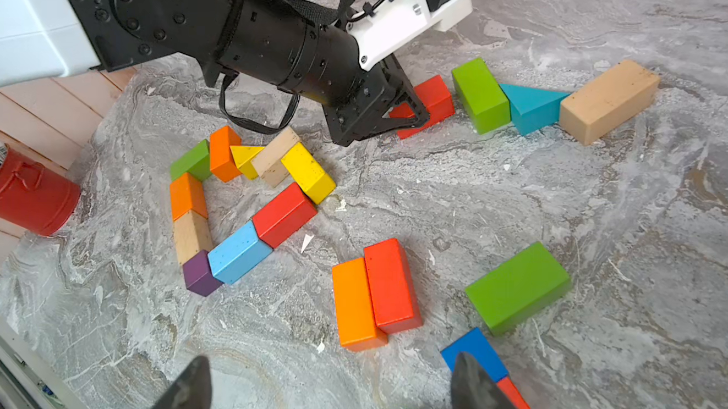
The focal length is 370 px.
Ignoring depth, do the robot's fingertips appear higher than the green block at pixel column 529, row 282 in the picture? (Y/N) N
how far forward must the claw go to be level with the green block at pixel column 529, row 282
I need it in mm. 127 mm
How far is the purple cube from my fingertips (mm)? 314 mm
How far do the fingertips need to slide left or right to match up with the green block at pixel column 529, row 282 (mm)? 129 mm to the right
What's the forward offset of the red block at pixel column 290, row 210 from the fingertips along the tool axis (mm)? 243 mm
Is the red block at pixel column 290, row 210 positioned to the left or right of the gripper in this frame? Left
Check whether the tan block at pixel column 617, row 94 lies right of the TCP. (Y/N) Y
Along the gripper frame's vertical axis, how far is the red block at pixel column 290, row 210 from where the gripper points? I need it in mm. 110 mm down
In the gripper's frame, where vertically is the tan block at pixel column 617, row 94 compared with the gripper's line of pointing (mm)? 9 mm up
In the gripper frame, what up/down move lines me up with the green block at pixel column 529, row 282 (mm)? 87 mm down
